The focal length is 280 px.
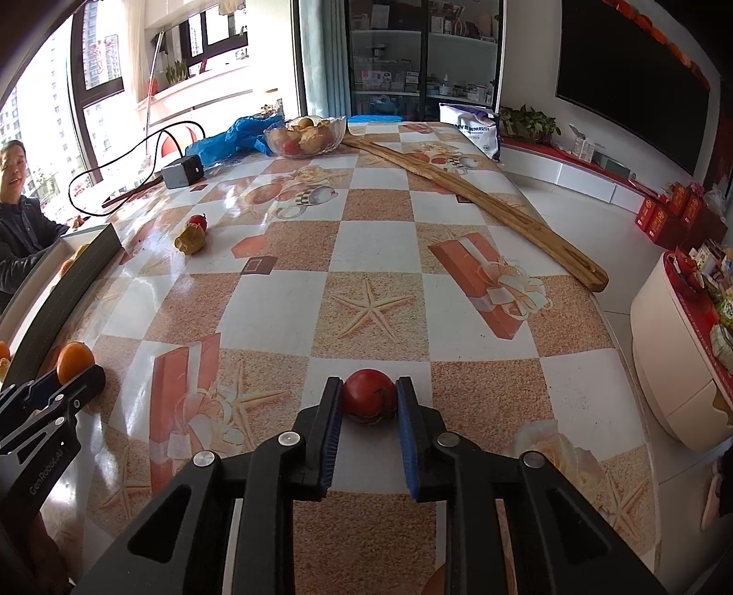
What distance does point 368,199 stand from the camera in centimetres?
25.1

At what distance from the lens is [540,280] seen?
0.171 meters

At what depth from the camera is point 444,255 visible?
193mm

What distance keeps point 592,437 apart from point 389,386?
0.110 meters

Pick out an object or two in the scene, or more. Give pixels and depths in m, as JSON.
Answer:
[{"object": "small red fruit", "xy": [369, 397], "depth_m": 0.108}]

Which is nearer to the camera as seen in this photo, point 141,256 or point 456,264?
point 456,264

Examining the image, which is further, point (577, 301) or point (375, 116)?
point (375, 116)

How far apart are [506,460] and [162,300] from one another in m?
0.227

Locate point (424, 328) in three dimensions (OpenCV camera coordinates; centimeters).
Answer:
(3.0, 0.9, 15.1)

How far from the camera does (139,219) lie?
0.276m

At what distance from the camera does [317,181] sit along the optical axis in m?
0.284

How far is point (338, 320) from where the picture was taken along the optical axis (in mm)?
156

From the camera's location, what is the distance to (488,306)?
0.160 metres

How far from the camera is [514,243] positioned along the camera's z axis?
0.657 feet

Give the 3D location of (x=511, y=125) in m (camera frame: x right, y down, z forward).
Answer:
(0.968, -1.281, 1.446)

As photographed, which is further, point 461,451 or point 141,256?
point 141,256

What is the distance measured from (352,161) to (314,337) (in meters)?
0.274

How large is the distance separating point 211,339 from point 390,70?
1848mm
